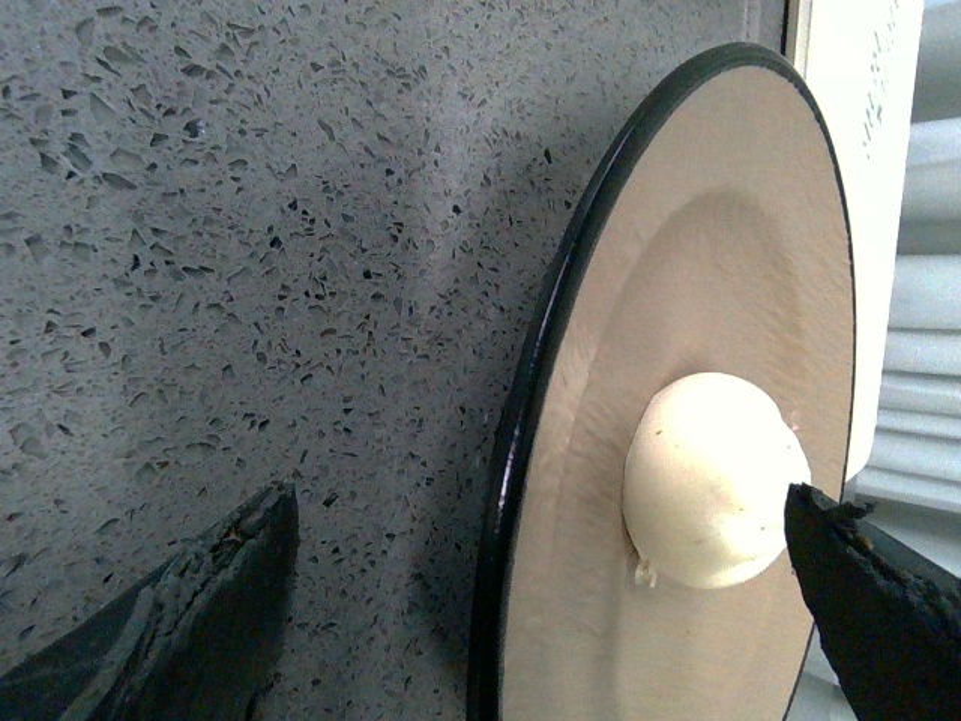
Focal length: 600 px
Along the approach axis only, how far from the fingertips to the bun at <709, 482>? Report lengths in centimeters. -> 3.3 centimeters
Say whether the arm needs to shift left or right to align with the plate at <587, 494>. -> Right
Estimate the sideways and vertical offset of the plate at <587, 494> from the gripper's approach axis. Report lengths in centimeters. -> 1.9 centimeters right, 3.2 centimeters down
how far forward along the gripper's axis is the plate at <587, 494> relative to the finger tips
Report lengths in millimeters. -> 38 millimeters
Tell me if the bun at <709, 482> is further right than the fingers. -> Yes
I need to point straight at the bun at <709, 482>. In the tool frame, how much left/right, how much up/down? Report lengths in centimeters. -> 4.6 centimeters right, 2.5 centimeters down
